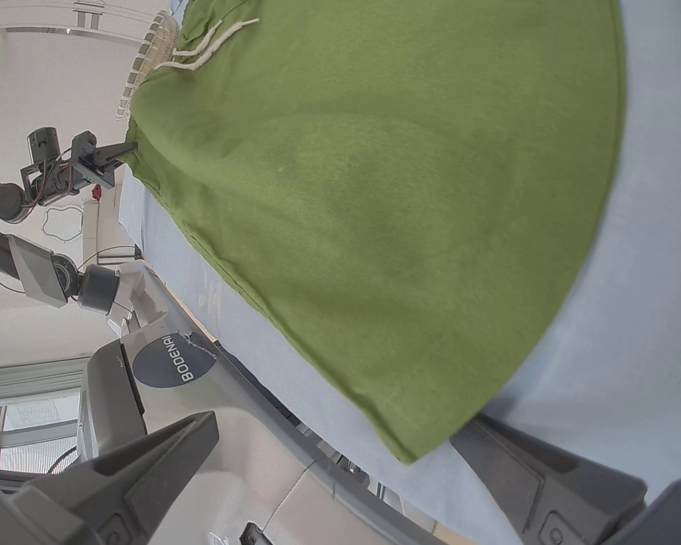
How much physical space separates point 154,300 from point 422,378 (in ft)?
1.210

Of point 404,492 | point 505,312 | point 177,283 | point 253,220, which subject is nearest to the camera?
point 505,312

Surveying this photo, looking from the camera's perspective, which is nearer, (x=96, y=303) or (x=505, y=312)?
(x=505, y=312)

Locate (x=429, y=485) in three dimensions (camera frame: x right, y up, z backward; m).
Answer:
(0.039, -0.088, -0.080)

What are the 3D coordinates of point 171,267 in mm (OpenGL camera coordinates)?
(-204, 9, -265)

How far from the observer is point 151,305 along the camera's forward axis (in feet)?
0.976

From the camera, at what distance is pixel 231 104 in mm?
167

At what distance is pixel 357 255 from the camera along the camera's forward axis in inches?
3.81

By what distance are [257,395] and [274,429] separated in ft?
0.111

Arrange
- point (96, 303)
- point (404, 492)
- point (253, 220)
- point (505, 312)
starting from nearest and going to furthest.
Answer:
1. point (505, 312)
2. point (404, 492)
3. point (253, 220)
4. point (96, 303)

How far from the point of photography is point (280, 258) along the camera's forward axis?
12.8 centimetres

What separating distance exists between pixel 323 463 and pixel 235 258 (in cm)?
14.0

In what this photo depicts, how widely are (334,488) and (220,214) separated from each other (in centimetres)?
19.6

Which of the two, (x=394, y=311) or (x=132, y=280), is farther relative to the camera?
(x=132, y=280)

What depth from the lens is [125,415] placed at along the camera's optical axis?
119mm

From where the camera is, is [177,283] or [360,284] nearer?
[360,284]

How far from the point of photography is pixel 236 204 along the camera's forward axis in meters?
0.157

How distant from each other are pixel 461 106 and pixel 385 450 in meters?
0.135

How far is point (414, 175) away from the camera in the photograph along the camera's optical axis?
80 mm

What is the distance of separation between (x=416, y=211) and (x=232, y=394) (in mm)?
172

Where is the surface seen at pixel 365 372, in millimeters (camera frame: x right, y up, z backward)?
(10, -39, -92)

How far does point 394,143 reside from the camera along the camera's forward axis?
0.268ft

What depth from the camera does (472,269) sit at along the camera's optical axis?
0.235 ft
